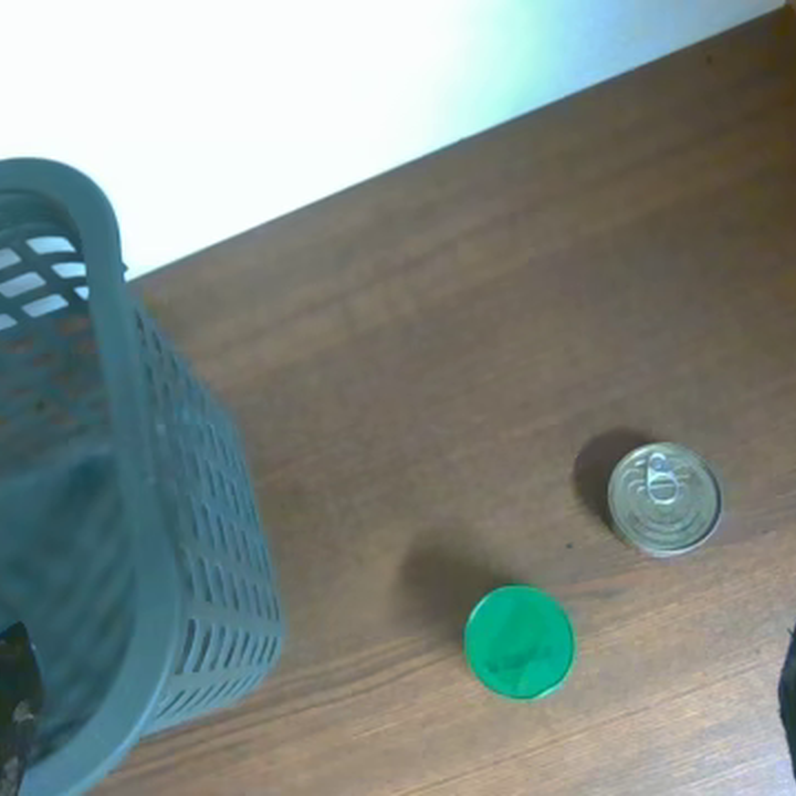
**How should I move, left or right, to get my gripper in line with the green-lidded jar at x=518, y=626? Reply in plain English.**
Right, I think.

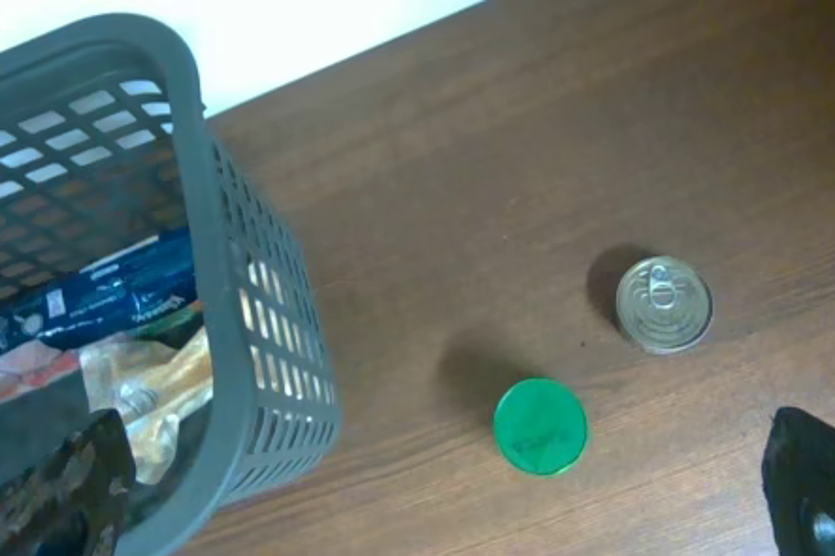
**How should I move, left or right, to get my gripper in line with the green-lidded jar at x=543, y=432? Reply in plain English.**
Right, I think.

